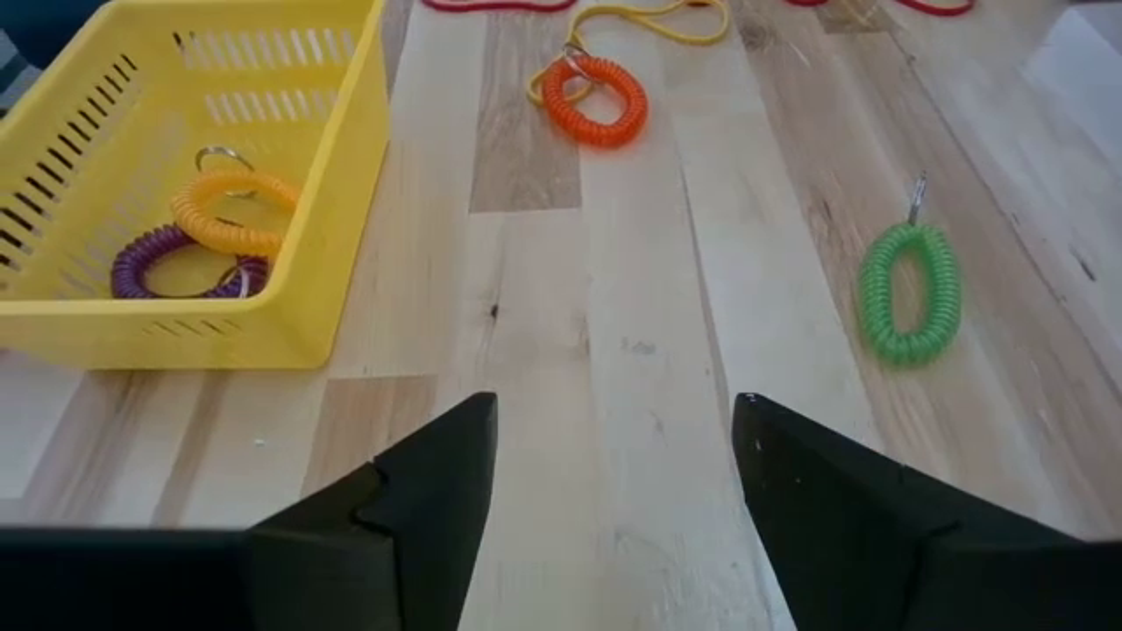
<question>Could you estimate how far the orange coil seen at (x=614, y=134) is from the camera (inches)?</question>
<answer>Roughly 9.7 inches from the viewpoint.</answer>
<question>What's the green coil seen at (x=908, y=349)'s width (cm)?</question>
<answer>Just about 3.3 centimeters.</answer>
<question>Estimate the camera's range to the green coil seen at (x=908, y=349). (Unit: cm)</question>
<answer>Estimated at 18.6 centimeters.</answer>
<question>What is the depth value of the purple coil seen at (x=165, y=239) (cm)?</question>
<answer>It's 21.4 centimeters away.</answer>
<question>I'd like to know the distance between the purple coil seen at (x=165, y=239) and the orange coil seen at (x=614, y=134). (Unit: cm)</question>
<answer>~18.3 centimeters</answer>
